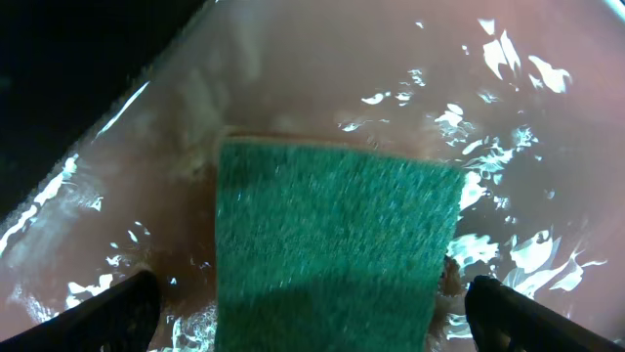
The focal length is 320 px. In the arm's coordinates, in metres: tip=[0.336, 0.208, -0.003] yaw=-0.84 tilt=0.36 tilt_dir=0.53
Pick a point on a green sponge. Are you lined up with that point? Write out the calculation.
Green sponge: at (337, 216)
Where the gripper would land: (310, 289)
Gap right in the image ≈ 0.008 m
Gap up in the image ≈ 0.022 m
Image right, in the arm's axes = (cos(yaw), sin(yaw)) = (cos(-0.84), sin(-0.84)) = (0.667, -0.745)
Image up, in the arm's axes = (-sin(yaw), cos(yaw)) = (0.745, 0.667)
Move = gap right * image right + gap up * image up = 0.008 * (0.667, -0.745) + 0.022 * (0.745, 0.667) = (0.022, 0.009) m
Goal = tip + move = (0.336, 0.208) + (0.022, 0.009) = (0.358, 0.217) m
Length of the move = sqrt(0.022^2 + 0.009^2) = 0.024 m
Lined up (within 0.02 m)? 0.024 >= 0.02, so no
